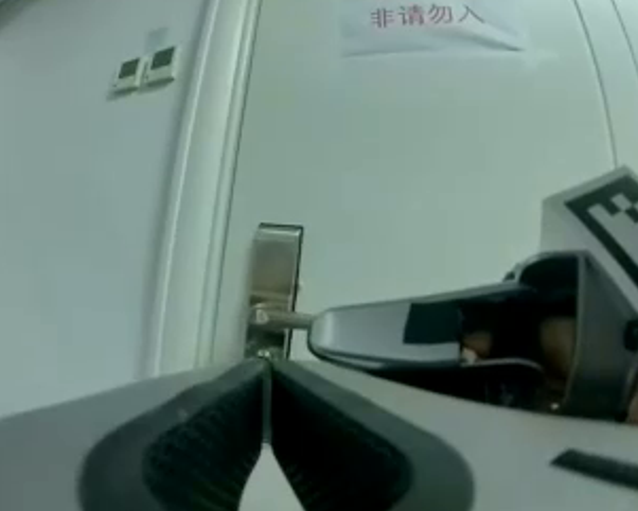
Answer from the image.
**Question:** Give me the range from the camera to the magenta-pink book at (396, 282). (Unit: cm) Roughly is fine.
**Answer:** I can't find the magenta-pink book in this picture.

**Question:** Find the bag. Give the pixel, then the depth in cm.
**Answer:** The camera can't see the bag from here.

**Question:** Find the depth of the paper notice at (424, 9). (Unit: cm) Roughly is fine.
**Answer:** 42 cm

